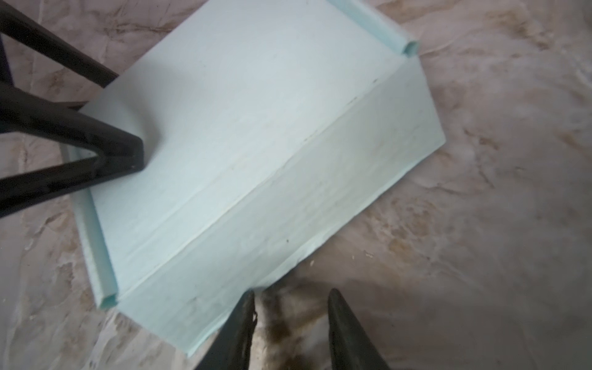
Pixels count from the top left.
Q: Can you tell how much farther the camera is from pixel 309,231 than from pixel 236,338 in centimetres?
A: 2.7 cm
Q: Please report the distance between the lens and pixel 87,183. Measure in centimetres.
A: 8.4 cm
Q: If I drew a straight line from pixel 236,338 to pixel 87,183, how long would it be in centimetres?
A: 8.2 cm
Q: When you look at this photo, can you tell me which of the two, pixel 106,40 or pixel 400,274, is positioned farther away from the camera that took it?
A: pixel 106,40
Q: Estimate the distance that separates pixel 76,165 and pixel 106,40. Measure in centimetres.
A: 19.9 cm
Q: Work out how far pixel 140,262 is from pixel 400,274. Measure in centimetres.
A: 11.0 cm
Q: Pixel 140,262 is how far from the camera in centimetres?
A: 8.2 cm
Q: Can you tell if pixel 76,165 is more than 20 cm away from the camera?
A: no
